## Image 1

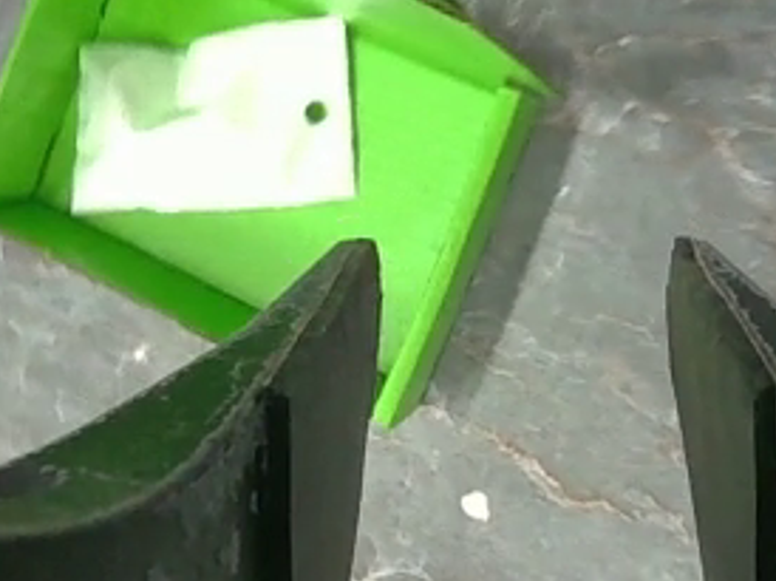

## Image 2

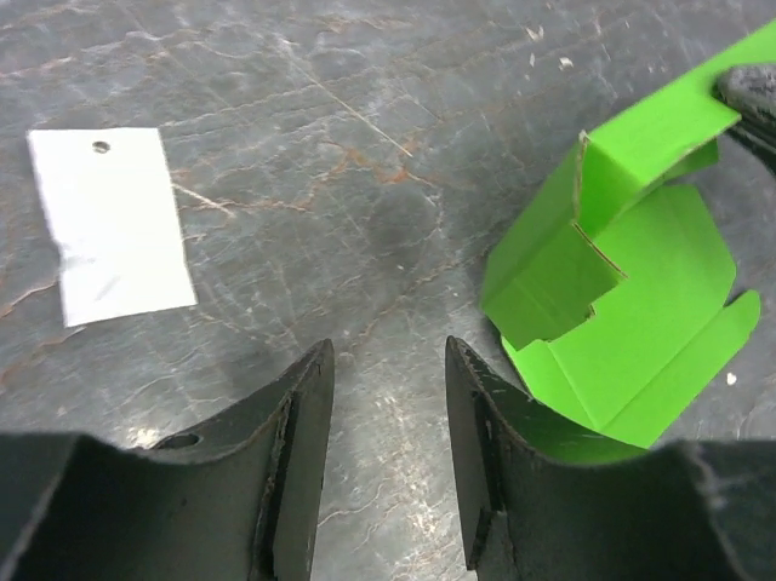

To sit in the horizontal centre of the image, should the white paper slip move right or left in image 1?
right

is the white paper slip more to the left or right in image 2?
left

